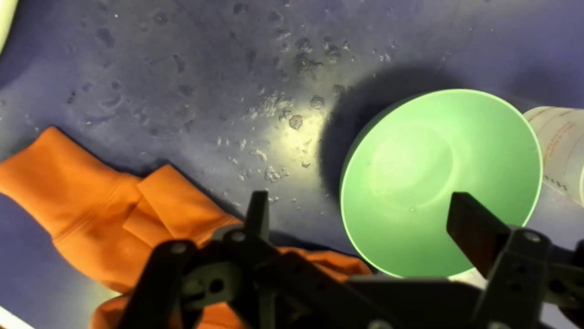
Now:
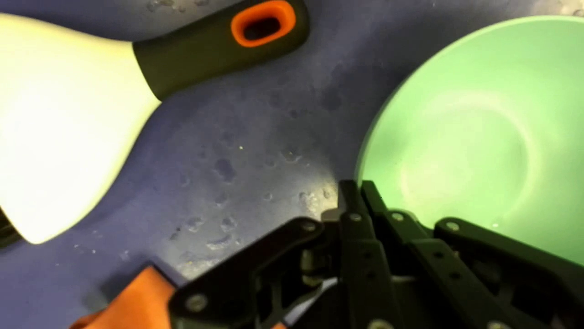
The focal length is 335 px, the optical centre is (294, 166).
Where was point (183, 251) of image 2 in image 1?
[81, 113]
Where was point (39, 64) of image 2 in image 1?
out of view
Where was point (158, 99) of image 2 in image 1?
out of view
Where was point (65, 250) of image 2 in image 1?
out of view
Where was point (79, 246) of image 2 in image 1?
out of view
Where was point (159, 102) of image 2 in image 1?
out of view
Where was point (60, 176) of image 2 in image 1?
out of view
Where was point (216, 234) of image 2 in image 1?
[107, 96]
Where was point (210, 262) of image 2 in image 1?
[105, 122]
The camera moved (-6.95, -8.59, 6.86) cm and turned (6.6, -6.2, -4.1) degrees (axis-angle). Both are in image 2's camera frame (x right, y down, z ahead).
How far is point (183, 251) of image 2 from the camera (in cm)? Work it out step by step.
Same point in image 1: (81, 113)
Lens distortion: small
Corrected for the turn = (81, 113) rotated by (-6.6, 6.2, 4.1) degrees = (134, 141)
Disparity in y = 141 - 251 = -110 px
Pixels from centre = 141 - 166 = -25 px
Depth = (focal length × move down - pixels from centre × move ahead) / disparity = (335 × (-8.59) - (-25) × 6.86) / (-110) = (-2877.65 - (-171.5)) / (-110) = -2706.15 / (-110) = 24.6 cm
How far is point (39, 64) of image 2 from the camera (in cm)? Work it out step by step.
Same point in image 1: out of view, so can't triangulate
Estimated depth ≈ 19.0 cm
